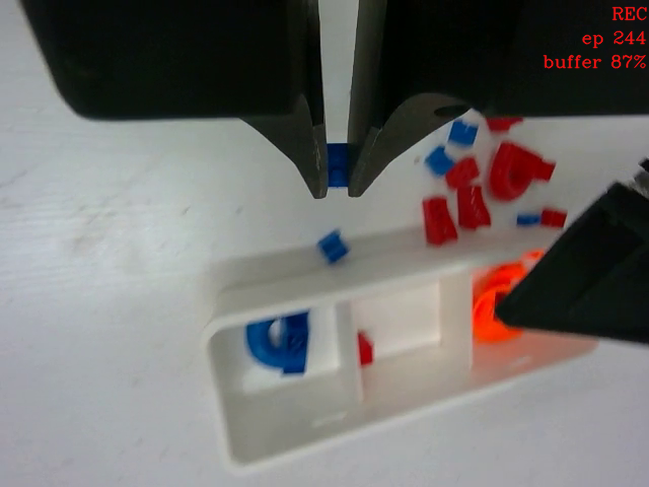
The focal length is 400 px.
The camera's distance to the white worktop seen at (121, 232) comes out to 236 mm.
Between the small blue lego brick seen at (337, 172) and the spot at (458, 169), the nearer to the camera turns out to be the small blue lego brick seen at (337, 172).
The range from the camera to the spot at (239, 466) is 223 mm.
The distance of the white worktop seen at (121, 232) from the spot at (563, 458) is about 466 mm.
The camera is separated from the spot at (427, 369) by 293 mm.
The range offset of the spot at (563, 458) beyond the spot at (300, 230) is 138 mm.
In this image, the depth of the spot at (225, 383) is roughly 271 mm.
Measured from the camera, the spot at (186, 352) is 264 mm away.
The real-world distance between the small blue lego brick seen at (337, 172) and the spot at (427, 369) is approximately 209 mm.
